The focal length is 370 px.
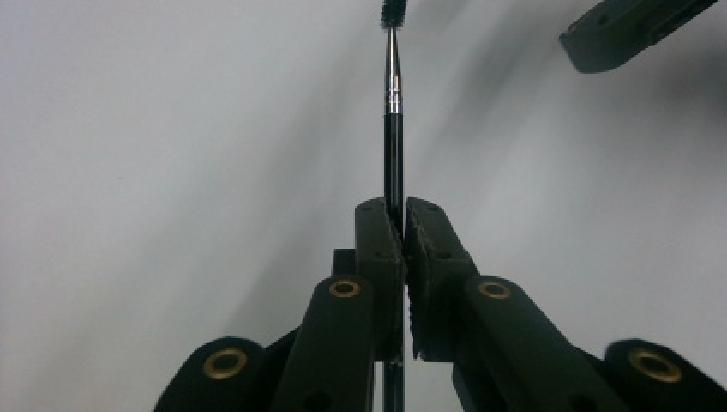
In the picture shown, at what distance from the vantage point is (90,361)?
159 mm

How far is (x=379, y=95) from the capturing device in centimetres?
20.5

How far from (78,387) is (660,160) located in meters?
0.299

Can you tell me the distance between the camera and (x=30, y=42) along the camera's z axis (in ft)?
0.695

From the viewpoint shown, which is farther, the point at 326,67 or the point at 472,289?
the point at 326,67

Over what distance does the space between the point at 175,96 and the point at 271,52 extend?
0.192 feet

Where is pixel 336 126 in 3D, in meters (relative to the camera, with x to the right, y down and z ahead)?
(-0.014, -0.043, 0.199)

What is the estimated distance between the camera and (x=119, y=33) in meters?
0.215

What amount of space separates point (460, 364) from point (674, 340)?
15.5cm

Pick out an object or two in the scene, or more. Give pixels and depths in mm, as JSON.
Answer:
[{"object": "brush", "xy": [393, 129], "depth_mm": 95}]

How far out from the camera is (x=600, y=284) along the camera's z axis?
0.175 meters

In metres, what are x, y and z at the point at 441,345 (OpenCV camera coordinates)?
(0.016, 0.029, 0.079)

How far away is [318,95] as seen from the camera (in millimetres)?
205

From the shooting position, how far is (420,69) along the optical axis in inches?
8.32

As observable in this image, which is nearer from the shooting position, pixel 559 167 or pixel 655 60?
pixel 559 167

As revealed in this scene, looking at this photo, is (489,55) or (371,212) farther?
(489,55)

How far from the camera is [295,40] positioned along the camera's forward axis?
216 mm

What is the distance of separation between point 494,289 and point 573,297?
125 mm
